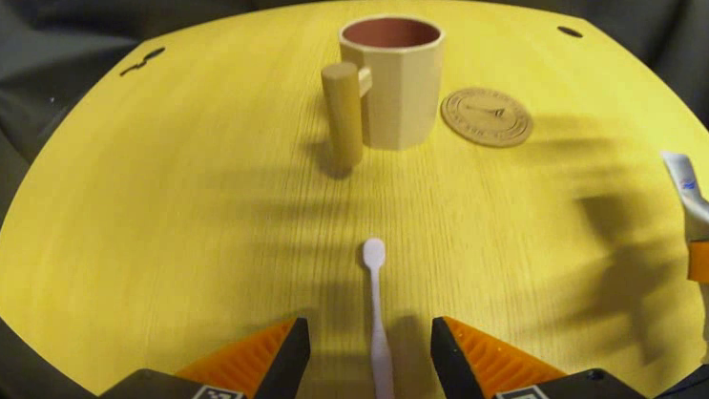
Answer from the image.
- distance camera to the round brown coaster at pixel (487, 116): 9.7 in.
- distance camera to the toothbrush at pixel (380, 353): 5.7 in.
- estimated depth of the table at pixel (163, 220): 8.5 in.
